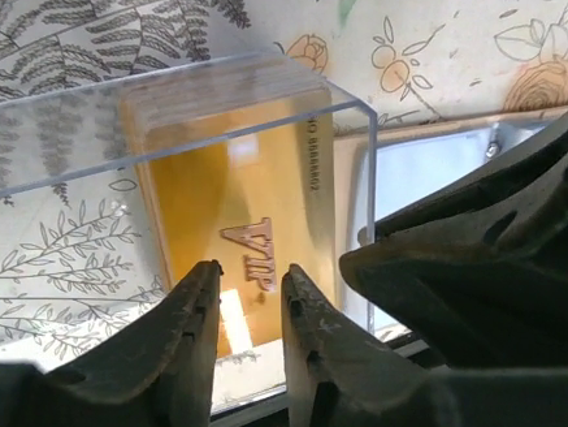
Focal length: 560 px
Which is nearest the camera out of the surface at (311, 326) and the surface at (436, 229)? Reply in plain English.
The surface at (311, 326), it seems.
The surface at (237, 223) vs the surface at (506, 137), which is nearer the lens? Reply in plain English.
The surface at (237, 223) sits closer.
what depth is the surface at (424, 247) at
Round it. Reply in plain English.
It's 13 centimeters away.
What's the distance to the surface at (321, 215) from the camera position? Round it. Reply in plain English.
Somewhere near 18 centimeters.
Less than 8 centimeters from the camera: is that where the surface at (187, 41) is? (yes/no)
no
